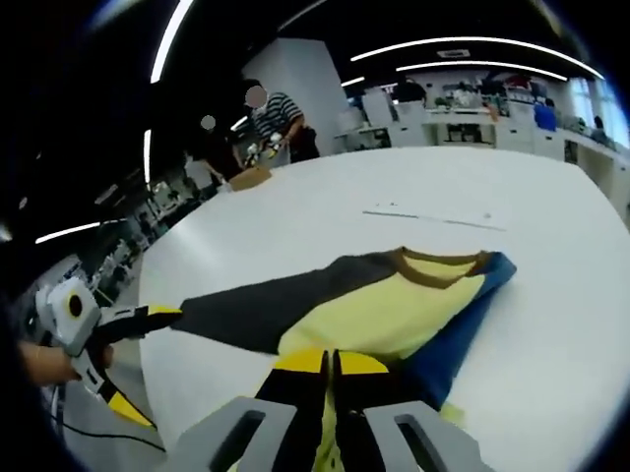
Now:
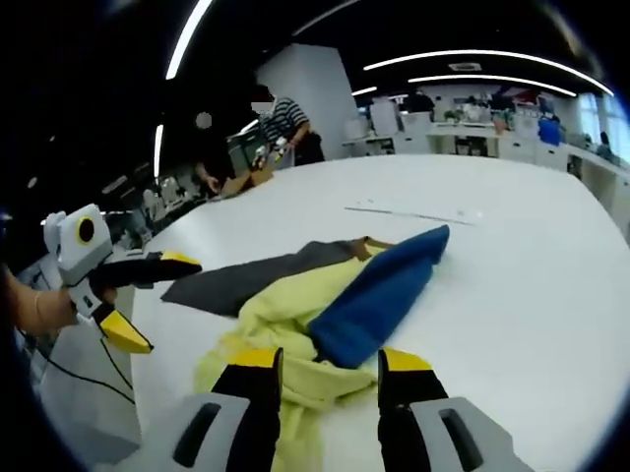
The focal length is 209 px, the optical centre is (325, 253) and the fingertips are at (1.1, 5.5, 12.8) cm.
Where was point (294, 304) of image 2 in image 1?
[344, 334]
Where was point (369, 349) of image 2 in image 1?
[446, 384]
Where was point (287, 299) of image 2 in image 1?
[335, 329]
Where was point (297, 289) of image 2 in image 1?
[343, 316]
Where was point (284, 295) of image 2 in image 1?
[330, 324]
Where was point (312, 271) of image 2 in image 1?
[354, 293]
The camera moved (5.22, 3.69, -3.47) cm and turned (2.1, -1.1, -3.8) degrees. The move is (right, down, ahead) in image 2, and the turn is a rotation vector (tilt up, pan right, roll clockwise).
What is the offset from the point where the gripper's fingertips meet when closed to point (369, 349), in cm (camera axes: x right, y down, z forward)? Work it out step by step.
Match in image 1: (446, 384)
Lens distortion: too large to triangulate
Depth by eye ≈ 16.5 cm
Right of the camera ≈ 3.8 cm
Down from the camera ≈ 8.4 cm
Offset = (right, down, depth) - fingertips = (3.8, 8.4, 16.5) - (1.1, 5.5, 12.8) = (2.7, 2.9, 3.7) cm
Between the fingers? no
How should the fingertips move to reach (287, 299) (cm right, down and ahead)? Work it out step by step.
Match in image 1: (335, 329)
Lens distortion: small
Corrected for the turn = (335, 329) rotated by (-2.1, 1.1, 3.8) degrees = (334, 339)
Parallax in x = 334 - 287 = 47 px
Pixels from centre = 334 - 325 = 9 px
Depth = (focal length × move right - pixels from centre × move ahead) / parallax = (209 × 5.22 - 9 × (-3.47)) / 47 = (1090.98 - (-31.23)) / 47 = 1122.21 / 47 = 23.9 cm
Right of the camera ≈ -4.4 cm
Down from the camera ≈ 5.4 cm
Offset = (right, down, depth) - fingertips = (-4.4, 5.4, 23.9) - (1.1, 5.5, 12.8) = (-5.5, -0.1, 11.1) cm
Between the fingers? no
